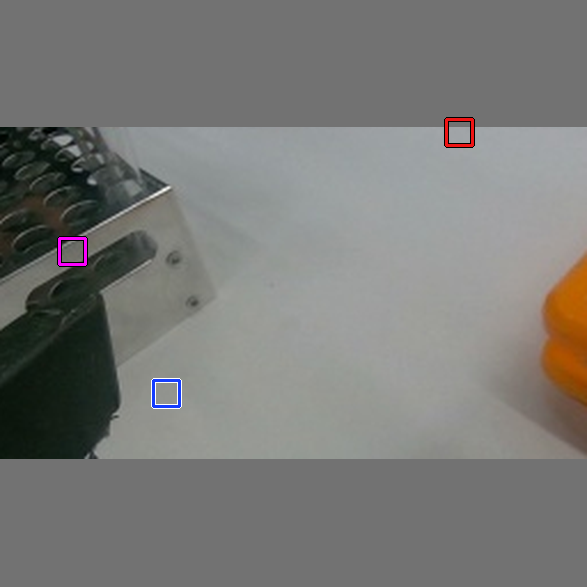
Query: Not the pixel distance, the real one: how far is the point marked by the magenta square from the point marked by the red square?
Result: Around 28.3 centimeters.
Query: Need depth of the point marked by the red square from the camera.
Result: Around 36.9 centimeters.
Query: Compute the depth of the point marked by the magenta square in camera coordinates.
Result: Around 22.4 centimeters.
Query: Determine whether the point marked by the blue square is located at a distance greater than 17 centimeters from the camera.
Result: Yes.
